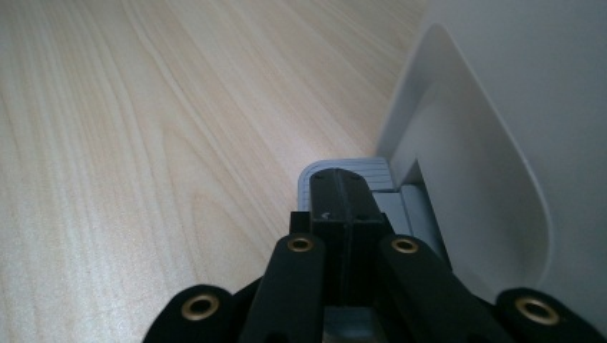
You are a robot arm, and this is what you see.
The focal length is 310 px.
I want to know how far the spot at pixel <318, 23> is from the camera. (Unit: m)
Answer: I'd say 0.224 m.
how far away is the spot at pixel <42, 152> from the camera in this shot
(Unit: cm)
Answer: Somewhere near 12.8 cm.
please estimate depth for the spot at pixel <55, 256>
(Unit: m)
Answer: 0.105 m from the camera.
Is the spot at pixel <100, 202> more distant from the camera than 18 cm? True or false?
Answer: False
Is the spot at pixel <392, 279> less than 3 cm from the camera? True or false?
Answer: False
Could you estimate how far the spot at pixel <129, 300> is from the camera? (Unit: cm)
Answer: About 10.0 cm from the camera.
